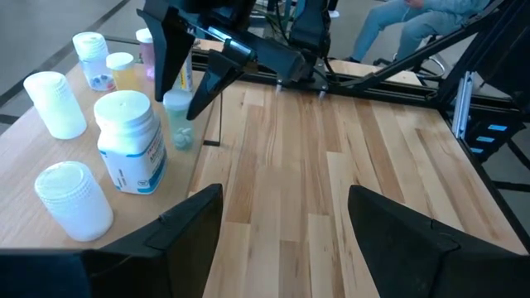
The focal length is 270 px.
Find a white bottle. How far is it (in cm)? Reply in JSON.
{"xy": [131, 146], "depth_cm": 20.1}
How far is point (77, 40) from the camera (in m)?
0.300
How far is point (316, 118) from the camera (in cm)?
59.5
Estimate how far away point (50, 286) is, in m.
0.035
